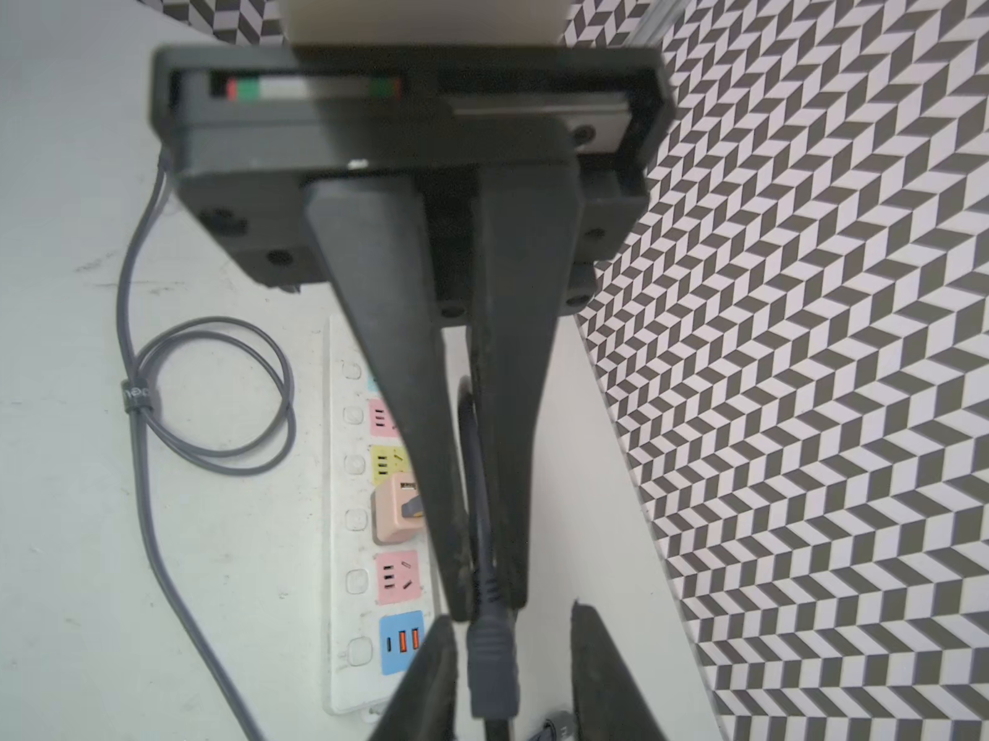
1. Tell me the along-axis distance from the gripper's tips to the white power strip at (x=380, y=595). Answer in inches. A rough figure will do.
7 in
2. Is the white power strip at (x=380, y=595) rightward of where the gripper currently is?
No
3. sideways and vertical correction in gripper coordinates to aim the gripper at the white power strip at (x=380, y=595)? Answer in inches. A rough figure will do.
3 in left and 8 in down
